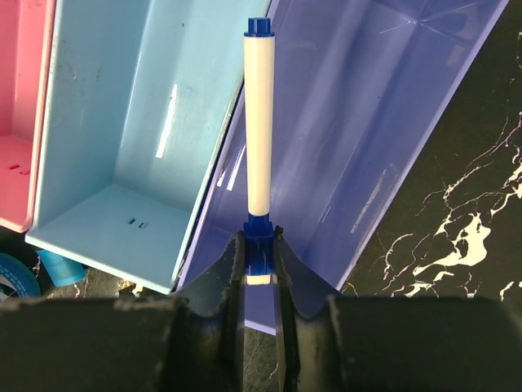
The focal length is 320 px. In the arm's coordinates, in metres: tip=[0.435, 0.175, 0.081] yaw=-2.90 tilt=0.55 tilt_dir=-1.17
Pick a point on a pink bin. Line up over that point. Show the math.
Pink bin: pixel (26, 20)
Going straight down, the gripper lands at: (260, 241)
Gap right in the image ≈ -0.142 m
Gap up in the image ≈ 0.107 m
Image right, in the arm's axes = (cos(yaw), sin(yaw)) = (cos(-2.90), sin(-2.90)) = (-0.971, -0.239)
Image up, in the arm's axes = (-sin(yaw), cos(yaw)) = (0.239, -0.971)
Move = gap right × image right + gap up × image up = -0.142 × (-0.971, -0.239) + 0.107 × (0.239, -0.971) = (0.163, -0.070) m
New position = tip + move = (0.435, 0.175) + (0.163, -0.070) = (0.598, 0.105) m
Length of the move = √(0.163² + (-0.070)²) = 0.177 m
Lined up already (within 0.02 m)? 0.177 ≥ 0.02, so no
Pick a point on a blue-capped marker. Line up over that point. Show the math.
Blue-capped marker: pixel (259, 38)
Going straight down, the gripper lands at: (260, 241)
Gap right in the image ≈ 0.003 m
Gap up in the image ≈ 0.082 m
Image right, in the arm's axes = (cos(yaw), sin(yaw)) = (cos(-2.90), sin(-2.90)) = (-0.971, -0.239)
Image up, in the arm's axes = (-sin(yaw), cos(yaw)) = (0.239, -0.971)
Move = gap right × image right + gap up × image up = 0.003 × (-0.971, -0.239) + 0.082 × (0.239, -0.971) = (0.017, -0.080) m
New position = tip + move = (0.435, 0.175) + (0.017, -0.080) = (0.452, 0.095) m
Length of the move = √(0.017² + (-0.080)²) = 0.082 m
Lined up already (within 0.02 m)? 0.082 ≥ 0.02, so no
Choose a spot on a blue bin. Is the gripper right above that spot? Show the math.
Blue bin: pixel (370, 71)
Going straight down, the gripper lands at: (260, 241)
Gap right in the image ≈ 0.056 m
Gap up in the image ≈ 0.077 m
Image right, in the arm's axes = (cos(yaw), sin(yaw)) = (cos(-2.90), sin(-2.90)) = (-0.971, -0.239)
Image up, in the arm's axes = (-sin(yaw), cos(yaw)) = (0.239, -0.971)
Move = gap right × image right + gap up × image up = 0.056 × (-0.971, -0.239) + 0.077 × (0.239, -0.971) = (-0.036, -0.088) m
New position = tip + move = (0.435, 0.175) + (-0.036, -0.088) = (0.399, 0.087) m
Length of the move = √((-0.036)² + (-0.088)²) = 0.095 m
Lined up (within 0.02 m)? 0.095 ≥ 0.02, so no
